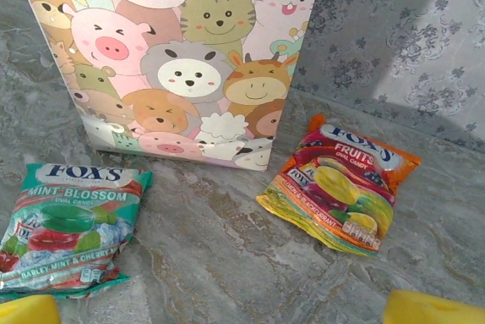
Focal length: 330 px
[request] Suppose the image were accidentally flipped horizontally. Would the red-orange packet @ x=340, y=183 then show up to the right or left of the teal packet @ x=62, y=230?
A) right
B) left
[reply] B) left
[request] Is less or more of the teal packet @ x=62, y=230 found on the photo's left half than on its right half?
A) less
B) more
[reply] B) more
